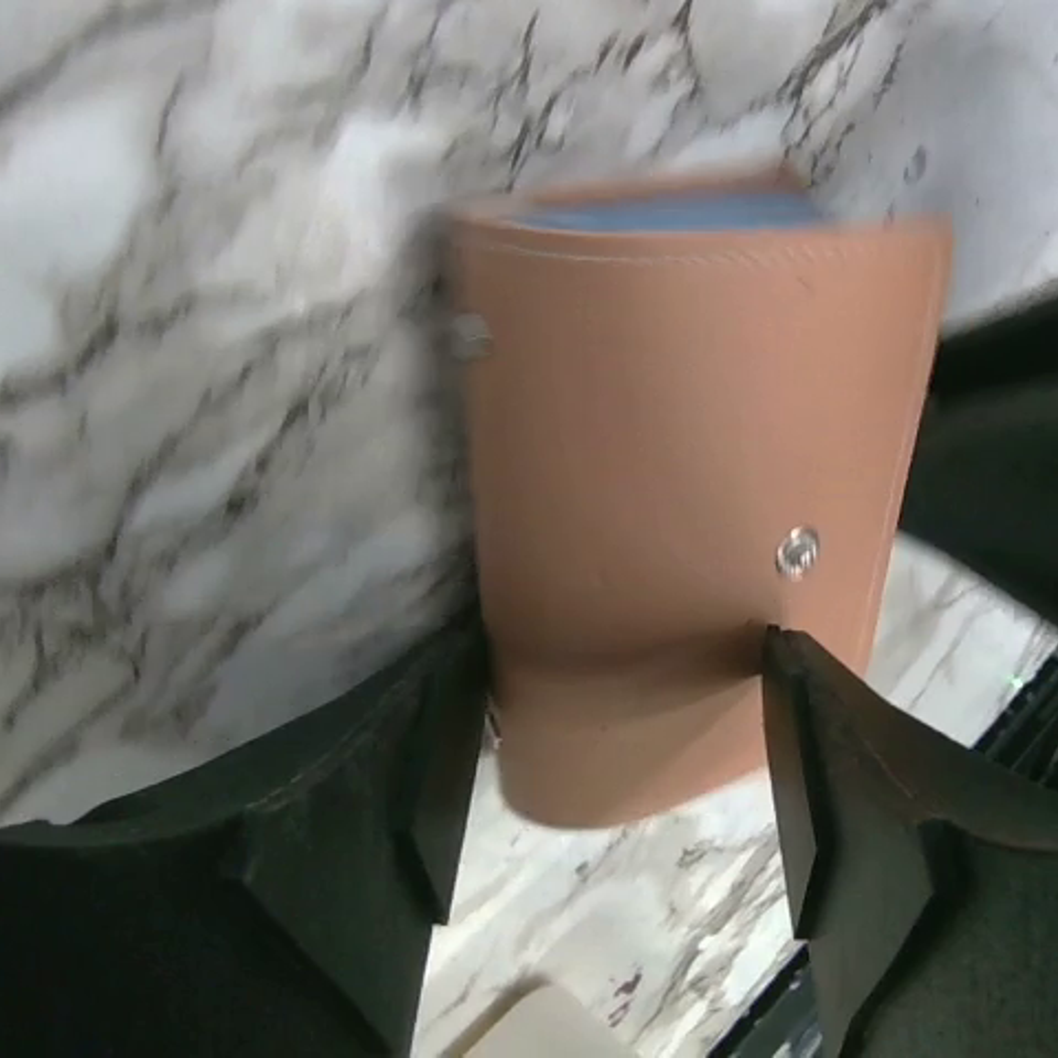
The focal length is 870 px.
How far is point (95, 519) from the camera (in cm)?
10.4
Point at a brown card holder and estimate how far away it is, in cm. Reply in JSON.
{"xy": [693, 402], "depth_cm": 12.1}
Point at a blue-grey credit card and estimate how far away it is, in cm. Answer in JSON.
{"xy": [724, 210], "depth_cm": 14.2}
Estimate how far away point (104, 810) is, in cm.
7.6
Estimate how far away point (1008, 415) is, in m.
0.144
